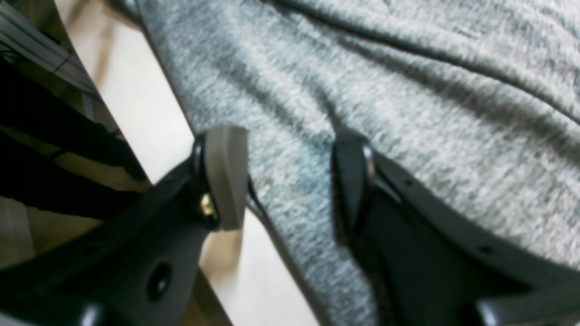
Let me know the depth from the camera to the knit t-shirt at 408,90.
12.6 cm or so.
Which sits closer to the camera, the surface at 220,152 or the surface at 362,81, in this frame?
It's the surface at 220,152.
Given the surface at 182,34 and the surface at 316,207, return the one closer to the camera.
I'd say the surface at 316,207.
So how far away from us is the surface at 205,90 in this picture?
15.6 cm.
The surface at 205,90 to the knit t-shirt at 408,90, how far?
Roughly 11.7 cm.
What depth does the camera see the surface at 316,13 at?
About 14.5 cm.
